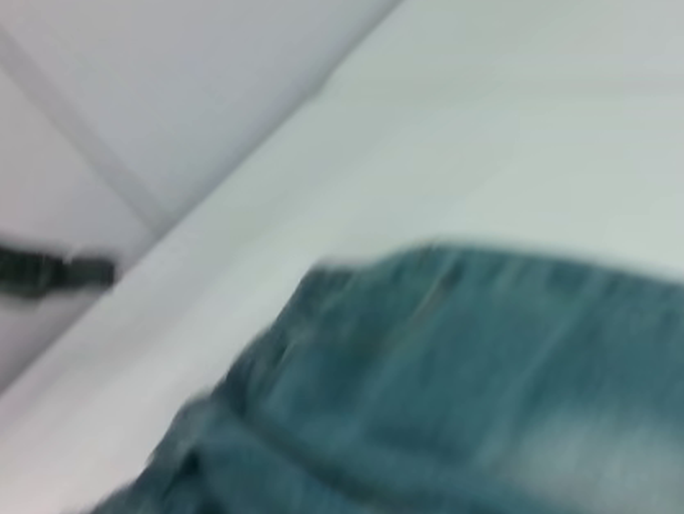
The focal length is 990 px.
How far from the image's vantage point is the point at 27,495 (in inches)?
27.75

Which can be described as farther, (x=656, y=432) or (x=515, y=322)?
(x=515, y=322)

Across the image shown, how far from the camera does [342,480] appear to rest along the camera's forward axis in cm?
43.8

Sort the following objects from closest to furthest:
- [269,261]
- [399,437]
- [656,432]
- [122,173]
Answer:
1. [656,432]
2. [399,437]
3. [269,261]
4. [122,173]

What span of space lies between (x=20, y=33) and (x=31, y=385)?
28.9 cm

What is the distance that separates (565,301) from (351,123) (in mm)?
421

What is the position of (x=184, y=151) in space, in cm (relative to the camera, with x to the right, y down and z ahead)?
(-14.4, -9.7, 93.0)

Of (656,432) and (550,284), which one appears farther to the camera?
(550,284)

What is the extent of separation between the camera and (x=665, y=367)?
0.400 metres

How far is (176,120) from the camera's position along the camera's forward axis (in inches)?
36.12

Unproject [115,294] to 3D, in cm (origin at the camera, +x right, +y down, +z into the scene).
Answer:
(-19.8, 3.3, 89.7)

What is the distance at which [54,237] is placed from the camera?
0.893 meters

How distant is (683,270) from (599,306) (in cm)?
4.2

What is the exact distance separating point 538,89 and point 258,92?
1.146ft

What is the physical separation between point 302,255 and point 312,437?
0.259 m

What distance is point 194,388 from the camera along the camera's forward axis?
66.5cm

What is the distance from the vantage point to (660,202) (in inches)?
19.46

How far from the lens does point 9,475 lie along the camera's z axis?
0.749 m

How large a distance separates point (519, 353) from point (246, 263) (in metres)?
0.348

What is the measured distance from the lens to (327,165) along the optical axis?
0.816 m

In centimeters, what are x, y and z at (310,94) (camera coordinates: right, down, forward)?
(-3.0, -15.9, 97.5)

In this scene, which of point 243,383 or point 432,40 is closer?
point 243,383

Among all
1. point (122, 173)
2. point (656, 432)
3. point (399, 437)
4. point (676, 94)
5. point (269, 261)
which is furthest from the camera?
point (122, 173)
